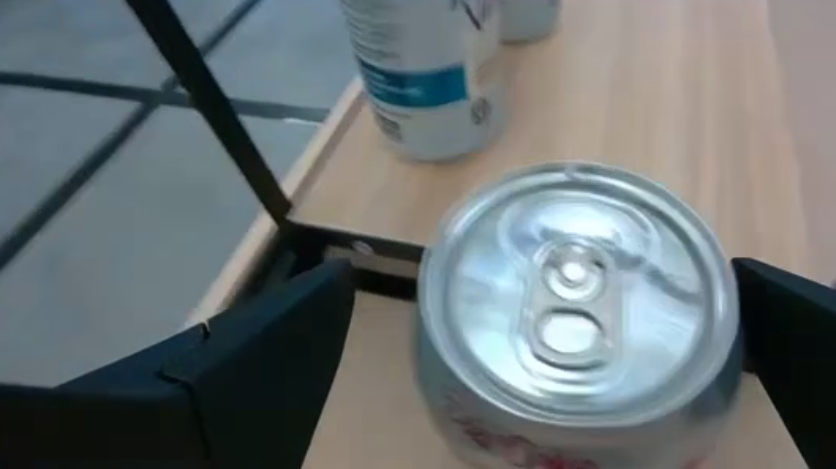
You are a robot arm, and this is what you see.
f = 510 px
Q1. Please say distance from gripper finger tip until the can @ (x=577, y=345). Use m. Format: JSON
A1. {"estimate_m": 0.019}

